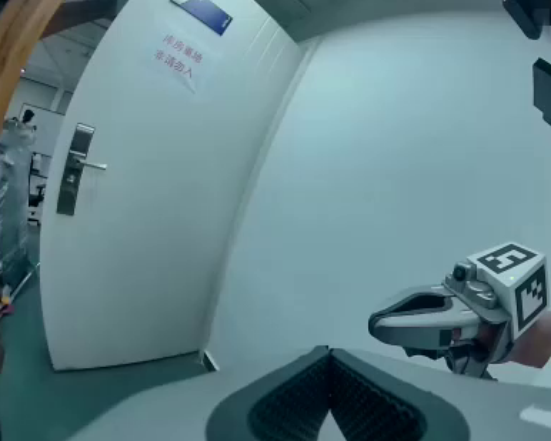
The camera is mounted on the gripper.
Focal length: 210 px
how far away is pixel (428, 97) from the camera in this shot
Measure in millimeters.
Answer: I'd estimate 612 millimeters.
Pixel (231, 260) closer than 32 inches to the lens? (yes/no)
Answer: no
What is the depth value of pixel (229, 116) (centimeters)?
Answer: Somewhere near 100.6 centimeters.
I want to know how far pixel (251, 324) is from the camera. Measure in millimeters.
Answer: The camera is 1005 millimeters from pixel (251, 324).
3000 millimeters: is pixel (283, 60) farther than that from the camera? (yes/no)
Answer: no
